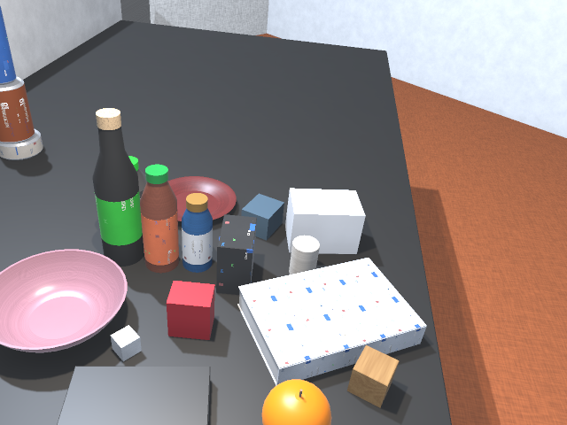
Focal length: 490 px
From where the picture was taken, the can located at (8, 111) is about 883 millimetres away.
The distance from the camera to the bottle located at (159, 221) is 668 millimetres.
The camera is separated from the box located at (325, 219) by 754 millimetres.
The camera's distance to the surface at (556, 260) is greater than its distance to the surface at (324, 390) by 1356 millimetres.
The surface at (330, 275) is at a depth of 700 millimetres.
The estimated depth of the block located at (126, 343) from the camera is 579 millimetres.
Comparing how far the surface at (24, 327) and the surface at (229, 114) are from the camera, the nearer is the surface at (24, 327).
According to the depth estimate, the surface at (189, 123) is 1142 millimetres from the camera.
